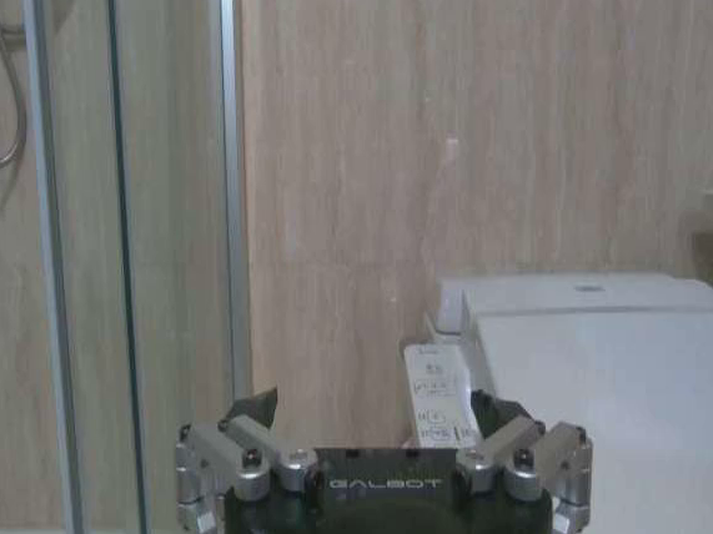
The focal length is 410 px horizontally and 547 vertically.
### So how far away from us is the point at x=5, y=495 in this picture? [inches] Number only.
33.8

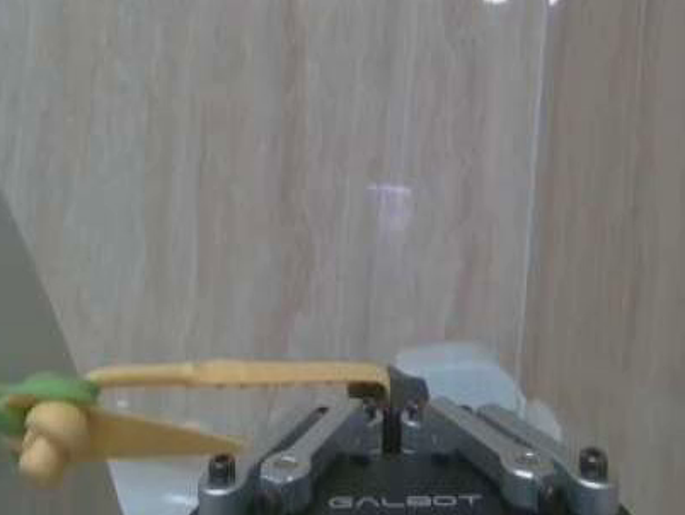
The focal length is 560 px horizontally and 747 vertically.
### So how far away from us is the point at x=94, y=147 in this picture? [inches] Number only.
26.3

